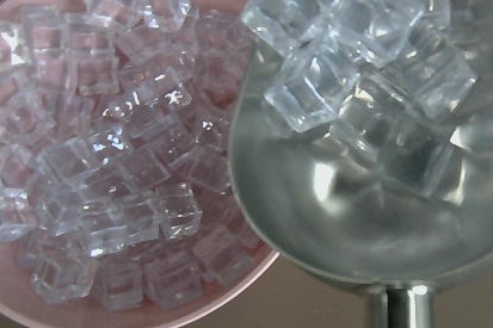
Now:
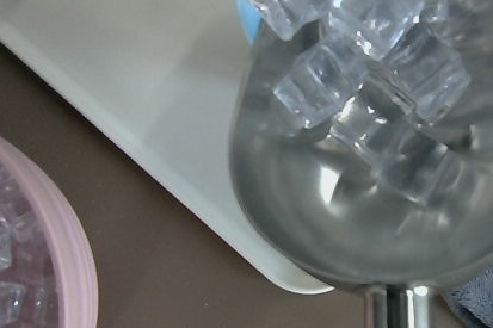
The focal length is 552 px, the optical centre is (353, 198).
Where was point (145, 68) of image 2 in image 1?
hidden
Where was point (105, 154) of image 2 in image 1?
hidden
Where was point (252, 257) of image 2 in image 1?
hidden
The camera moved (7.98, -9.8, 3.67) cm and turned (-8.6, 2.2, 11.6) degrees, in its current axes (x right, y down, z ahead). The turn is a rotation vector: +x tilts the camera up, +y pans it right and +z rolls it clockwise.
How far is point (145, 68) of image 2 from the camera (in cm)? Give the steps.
Match in image 1: hidden, so can't triangulate
Depth by eye ~ 32.2 cm
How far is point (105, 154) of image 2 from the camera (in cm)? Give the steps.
Match in image 1: hidden, so can't triangulate
Depth by eye ~ 31.9 cm
